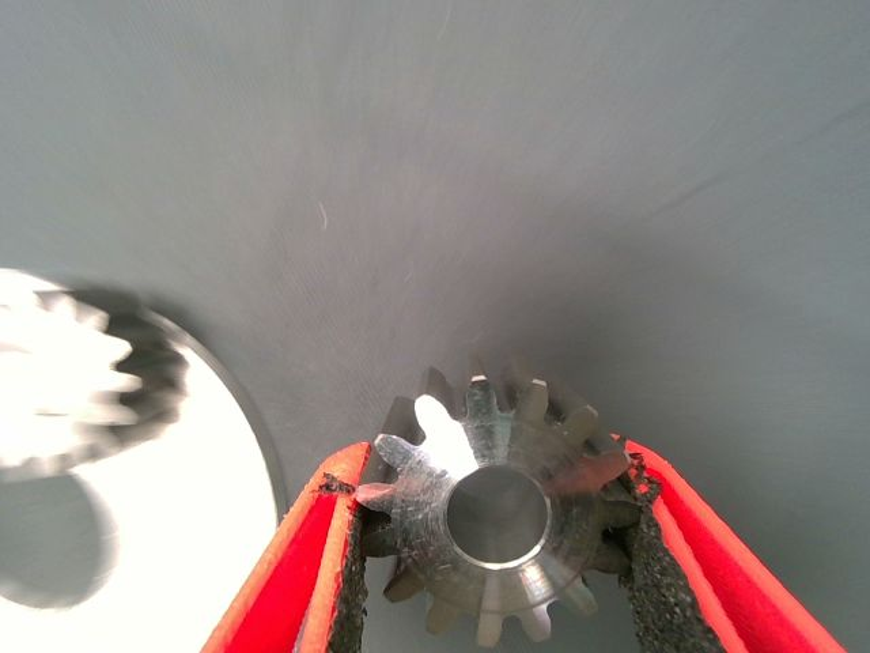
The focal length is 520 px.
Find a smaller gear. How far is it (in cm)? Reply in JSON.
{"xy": [494, 513], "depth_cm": 7.7}
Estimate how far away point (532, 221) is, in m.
0.144
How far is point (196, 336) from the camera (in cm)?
14.7
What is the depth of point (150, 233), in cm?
14.4
